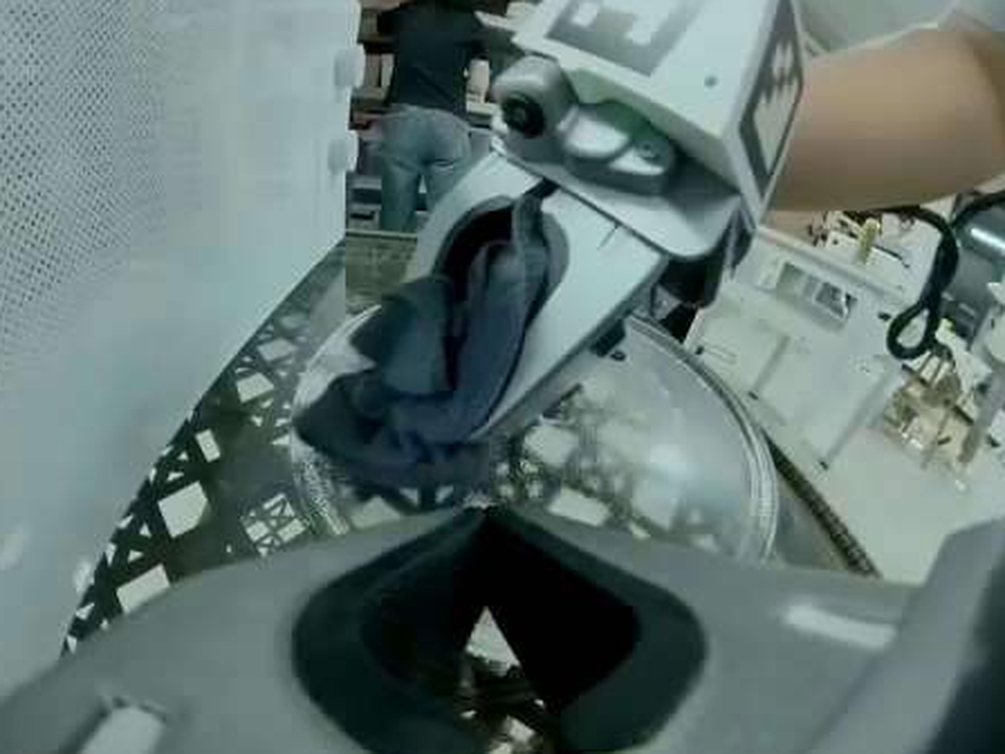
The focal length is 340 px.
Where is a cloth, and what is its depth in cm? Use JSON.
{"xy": [440, 339], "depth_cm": 12.4}
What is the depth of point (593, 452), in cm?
17.3
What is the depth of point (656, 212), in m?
0.11
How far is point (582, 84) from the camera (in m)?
0.11
